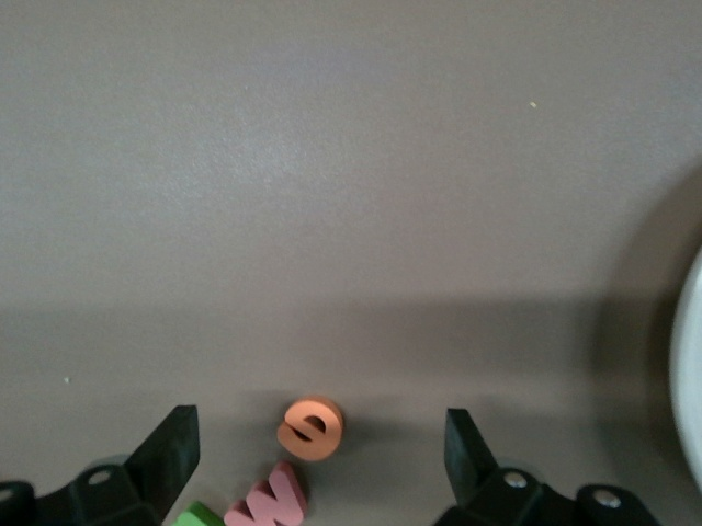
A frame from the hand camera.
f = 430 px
Of point column 509, row 500 and point column 185, row 191, is the latter farther from the camera?
A. Yes
B. No
A
I need to know if point column 461, row 158 is closer than 10 cm to the camera.
A. Yes
B. No
B
Please estimate how far point column 324, row 309 lies from point column 185, row 191.
A. 7.8 cm
B. 5.0 cm
A
Could you tell me how far apart point column 251, row 139 and point column 461, row 158 really are?
A. 4.5 cm
B. 8.7 cm
B
Length of the straight line joining point column 509, row 500 and point column 464, row 46?
A. 9.9 cm
B. 16.0 cm
B
